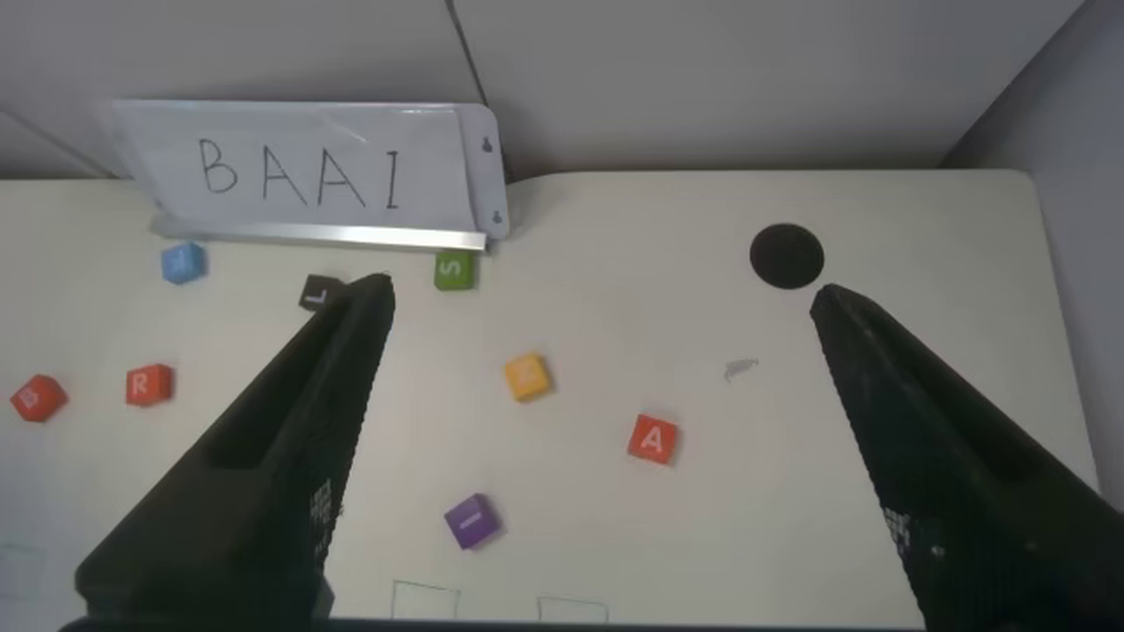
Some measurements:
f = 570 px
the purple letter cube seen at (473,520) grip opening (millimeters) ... 32
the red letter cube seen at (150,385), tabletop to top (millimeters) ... 17
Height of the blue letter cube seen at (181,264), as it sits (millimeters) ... 16
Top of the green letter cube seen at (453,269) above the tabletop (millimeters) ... 16
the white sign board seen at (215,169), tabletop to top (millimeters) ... 108
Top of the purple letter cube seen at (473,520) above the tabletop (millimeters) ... 17
